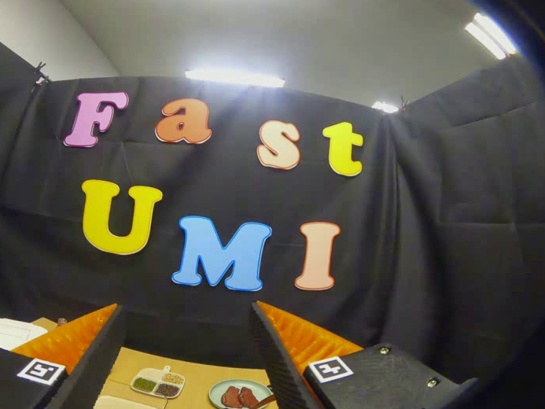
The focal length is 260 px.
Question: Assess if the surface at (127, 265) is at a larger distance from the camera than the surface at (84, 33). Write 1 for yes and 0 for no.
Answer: 0

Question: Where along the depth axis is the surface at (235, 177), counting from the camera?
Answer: In this image, the depth of the surface at (235, 177) is roughly 38.1 in.

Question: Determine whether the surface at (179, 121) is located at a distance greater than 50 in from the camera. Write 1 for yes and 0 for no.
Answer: 0

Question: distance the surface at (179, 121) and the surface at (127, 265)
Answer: The distance separating the surface at (179, 121) and the surface at (127, 265) is roughly 27.3 in.

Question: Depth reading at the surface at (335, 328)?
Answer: Along the camera's viewing axis, the surface at (335, 328) is 36.0 in out.

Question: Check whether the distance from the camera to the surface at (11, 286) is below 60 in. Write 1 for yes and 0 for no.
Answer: 1

